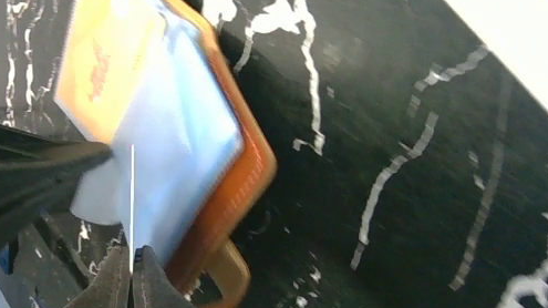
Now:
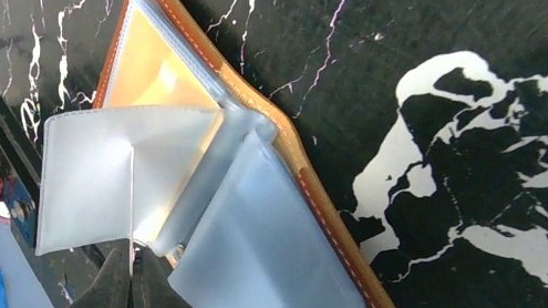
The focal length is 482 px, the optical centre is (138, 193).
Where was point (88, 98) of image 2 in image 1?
[46, 88]
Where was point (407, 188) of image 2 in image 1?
[223, 19]
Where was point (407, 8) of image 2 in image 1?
out of view
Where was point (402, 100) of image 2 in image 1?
out of view
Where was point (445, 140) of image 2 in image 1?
out of view
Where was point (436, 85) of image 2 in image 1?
out of view
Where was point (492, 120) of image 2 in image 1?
out of view
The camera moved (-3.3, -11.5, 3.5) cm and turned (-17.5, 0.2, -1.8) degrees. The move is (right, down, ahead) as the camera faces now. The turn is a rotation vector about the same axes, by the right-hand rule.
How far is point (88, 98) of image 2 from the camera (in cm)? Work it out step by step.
Same point in image 1: (46, 88)
Lens distortion: small
Corrected for the turn = (46, 88) rotated by (17.5, -0.2, 1.8) degrees = (39, -87)
Shift in y = -87 - 98 = -185 px
Pixels from centre = -87 - 193 = -280 px
Depth = (focal length * move down - pixels from centre * move ahead) / shift = (482 * (-11.5) - (-280) * 3.5) / (-185) = (-5543 - (-980)) / (-185) = -4563 / (-185) = 24.7 cm
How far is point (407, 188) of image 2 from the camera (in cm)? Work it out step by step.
Same point in image 1: (223, 19)
Lens distortion: small
Corrected for the turn = (223, 19) rotated by (17.5, -0.2, 1.8) degrees = (246, -171)
Shift in y = -171 - 188 = -359 px
Pixels from centre = -171 - 193 = -364 px
Depth = (focal length * move down - pixels from centre * move ahead) / shift = (482 * (-11.5) - (-364) * 3.5) / (-359) = (-5543 - (-1274)) / (-359) = -4269 / (-359) = 11.9 cm
